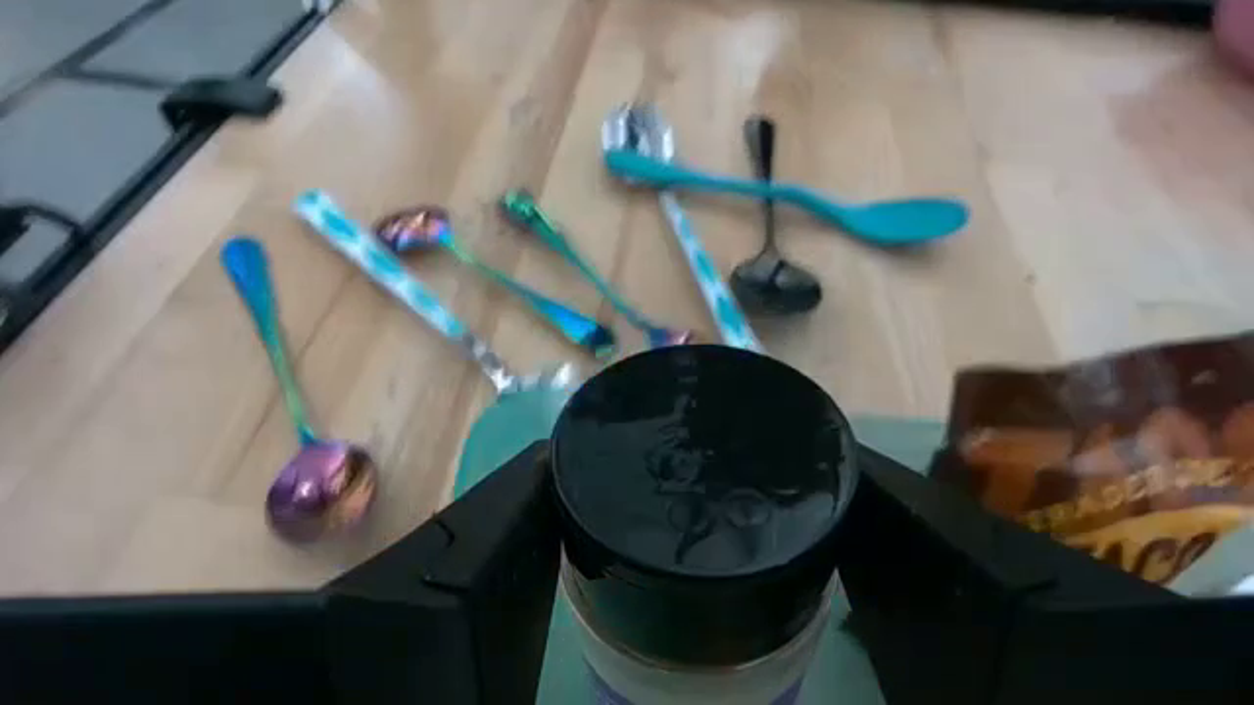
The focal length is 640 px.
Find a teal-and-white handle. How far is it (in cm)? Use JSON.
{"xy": [725, 310], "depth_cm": 26.2}
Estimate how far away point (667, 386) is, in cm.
9.9
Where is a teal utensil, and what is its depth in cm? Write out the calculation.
Pixel: (908, 222)
Edge pixels: (620, 177), (961, 229)
Apparent span = sqrt((961 - 620)^2 + (229 - 177)^2) = 345 px
Physical span ≈ 16.7 cm
Distance from the camera = focal length * physical span / apparent span = 640 * 16.7 / 345 = 31.0 cm
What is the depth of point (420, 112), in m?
0.360
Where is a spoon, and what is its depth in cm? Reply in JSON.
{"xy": [320, 496], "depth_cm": 19.7}
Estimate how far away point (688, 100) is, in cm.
38.1
